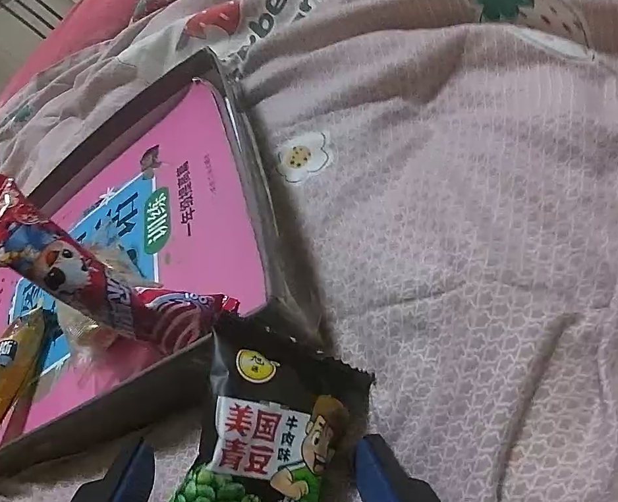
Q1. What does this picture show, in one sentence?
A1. A gripper is at a black snack packet on pale pink patterned fabric, beside a shallow box holding a pink-covered book and other colourful wrapped items.

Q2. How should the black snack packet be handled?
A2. Grip it gently so that the packet doesn't burst and its contents aren't crushed.

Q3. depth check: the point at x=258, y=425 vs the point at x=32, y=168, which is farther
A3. point at x=32, y=168

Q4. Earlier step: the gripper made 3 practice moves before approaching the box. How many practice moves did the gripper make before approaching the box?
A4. It made 3 practice moves.

